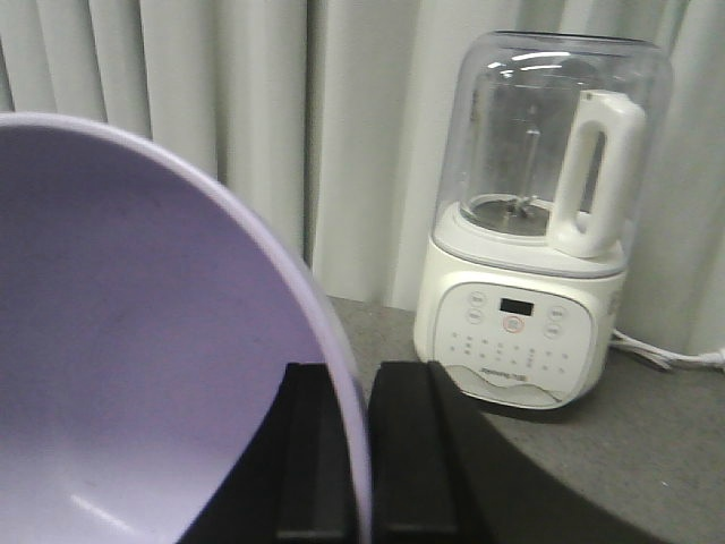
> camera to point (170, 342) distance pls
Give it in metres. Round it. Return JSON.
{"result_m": 0.15}
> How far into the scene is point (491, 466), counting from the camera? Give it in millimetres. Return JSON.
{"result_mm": 77}
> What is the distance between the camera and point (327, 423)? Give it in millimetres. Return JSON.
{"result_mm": 91}
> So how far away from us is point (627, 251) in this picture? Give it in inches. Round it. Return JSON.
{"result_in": 22}
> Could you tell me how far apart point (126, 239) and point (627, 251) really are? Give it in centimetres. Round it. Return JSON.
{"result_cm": 53}
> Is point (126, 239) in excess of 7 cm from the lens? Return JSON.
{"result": true}
